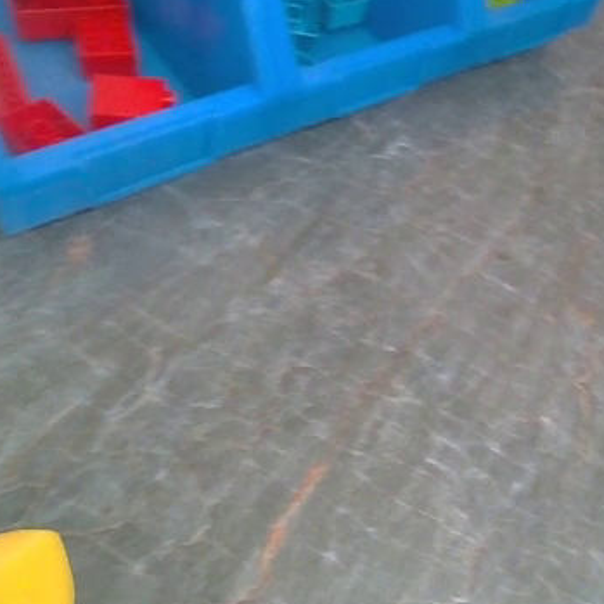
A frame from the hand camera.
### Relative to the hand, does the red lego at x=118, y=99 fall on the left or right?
Left.

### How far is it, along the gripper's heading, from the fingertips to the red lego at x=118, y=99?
Approx. 30.5cm.

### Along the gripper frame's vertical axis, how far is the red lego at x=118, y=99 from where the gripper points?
Up 1.7cm.

